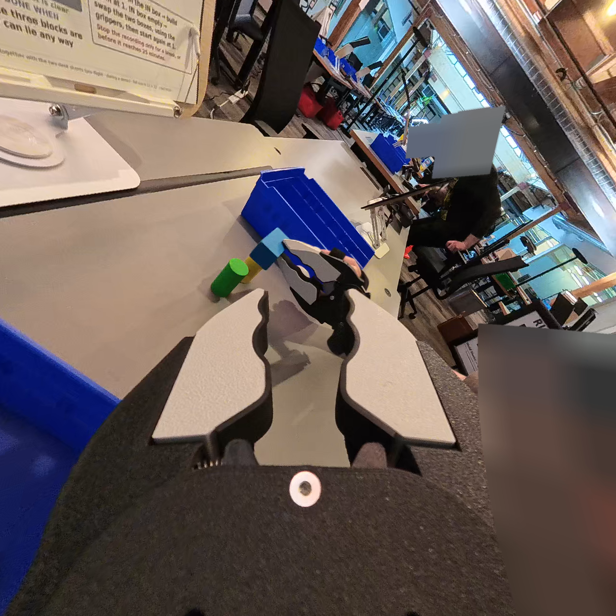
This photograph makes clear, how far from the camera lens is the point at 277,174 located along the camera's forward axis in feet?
1.779

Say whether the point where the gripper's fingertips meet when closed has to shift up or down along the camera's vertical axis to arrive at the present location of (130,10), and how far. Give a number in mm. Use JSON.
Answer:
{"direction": "up", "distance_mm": 273}

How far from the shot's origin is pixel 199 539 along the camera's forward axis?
4.3 centimetres

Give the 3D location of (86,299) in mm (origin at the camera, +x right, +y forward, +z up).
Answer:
(-241, 281, 9)

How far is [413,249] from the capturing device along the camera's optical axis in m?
2.204

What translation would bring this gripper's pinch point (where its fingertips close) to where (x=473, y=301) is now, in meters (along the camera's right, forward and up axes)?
(2.561, 3.849, 0.089)

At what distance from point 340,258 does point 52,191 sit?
0.366 meters

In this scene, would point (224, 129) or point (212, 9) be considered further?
point (224, 129)

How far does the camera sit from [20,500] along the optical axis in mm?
189

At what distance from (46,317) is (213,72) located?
11.223ft

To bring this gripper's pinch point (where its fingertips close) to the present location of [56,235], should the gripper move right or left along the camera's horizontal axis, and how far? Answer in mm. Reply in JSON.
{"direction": "left", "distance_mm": 285}

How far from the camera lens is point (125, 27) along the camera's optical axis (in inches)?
9.69

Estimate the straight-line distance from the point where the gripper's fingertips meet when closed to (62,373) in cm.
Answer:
16.5

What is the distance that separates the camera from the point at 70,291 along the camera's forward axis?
0.903ft

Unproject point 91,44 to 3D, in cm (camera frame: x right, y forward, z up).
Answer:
(-19.3, 23.1, 23.6)

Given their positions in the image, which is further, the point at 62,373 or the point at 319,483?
the point at 62,373

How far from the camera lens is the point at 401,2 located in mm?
4963

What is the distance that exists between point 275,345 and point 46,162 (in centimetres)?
37.7

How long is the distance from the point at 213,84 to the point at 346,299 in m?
3.336

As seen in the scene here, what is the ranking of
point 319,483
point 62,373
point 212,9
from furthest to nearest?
point 212,9 > point 62,373 > point 319,483

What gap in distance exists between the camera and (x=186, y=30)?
300 mm

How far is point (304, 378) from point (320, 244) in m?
0.248

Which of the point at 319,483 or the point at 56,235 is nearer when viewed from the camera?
the point at 319,483

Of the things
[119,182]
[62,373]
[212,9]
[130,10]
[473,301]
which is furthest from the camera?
[473,301]

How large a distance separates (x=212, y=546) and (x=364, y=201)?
4.951 ft

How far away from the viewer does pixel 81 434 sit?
20.2cm

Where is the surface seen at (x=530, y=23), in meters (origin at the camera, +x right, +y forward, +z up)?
(3.279, 3.803, 4.190)
